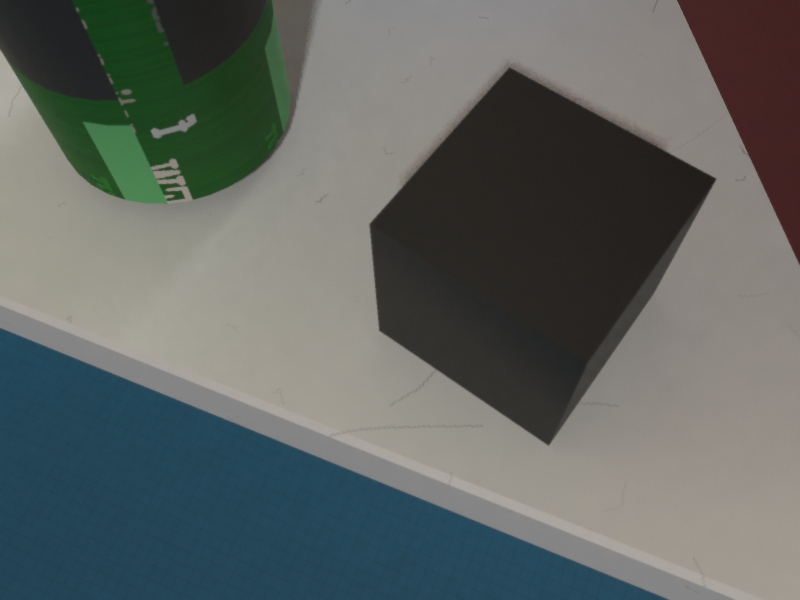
Q1. What's the range from the camera to the cube at 529,249?
[A] 75 mm
[B] 115 mm
[C] 178 mm
A1. C

Q2. What's the distance from my viewpoint to the point at 208,126?
[A] 221 mm
[B] 393 mm
A2. A

Q3. Tell me the distance between the camera and the point at 257,125.
[A] 422 mm
[B] 133 mm
[C] 237 mm
[D] 75 mm
A3. C

Q4. In terms of distance from the camera, by what margin does the point at 748,54 exceed the point at 150,123?
[A] 33 mm
[B] 131 mm
[C] 66 mm
A4. A

Q5. At what distance from the camera does the point at 74,364 appear?
[A] 1260 mm
[B] 2033 mm
[C] 781 mm
[D] 484 mm
A5. A

Q6. Estimate how far from the lens the point at 402,264 is.
[A] 94 mm
[B] 48 mm
[C] 24 mm
[D] 187 mm
A6. D

Q7. Tell me the distance between the camera and the point at 710,237.
[A] 71 mm
[B] 243 mm
[C] 131 mm
A7. B

Q8. Measure the cube at 529,249 to the point at 402,264, straight line.
[A] 119 mm
[B] 58 mm
[C] 28 mm
[D] 14 mm
A8. C

